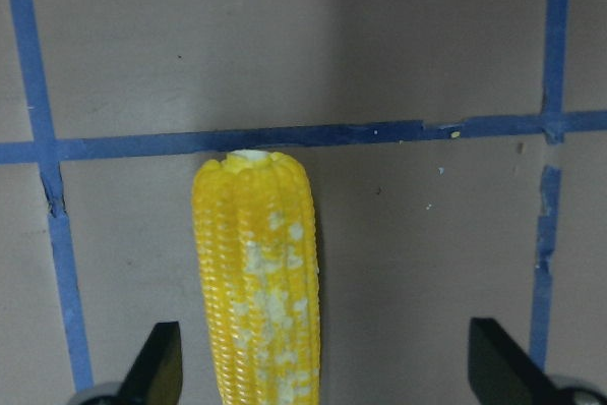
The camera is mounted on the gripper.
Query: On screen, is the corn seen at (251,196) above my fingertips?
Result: Yes.
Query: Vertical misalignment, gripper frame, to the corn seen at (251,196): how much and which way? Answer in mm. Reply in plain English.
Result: About 42 mm up.
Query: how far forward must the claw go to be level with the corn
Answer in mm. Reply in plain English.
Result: 24 mm along the approach axis.
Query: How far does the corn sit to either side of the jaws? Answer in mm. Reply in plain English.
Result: For the corn: 25 mm left.
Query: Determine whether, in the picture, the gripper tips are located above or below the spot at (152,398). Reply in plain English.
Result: The gripper tips appear above the spot at (152,398) in the picture.
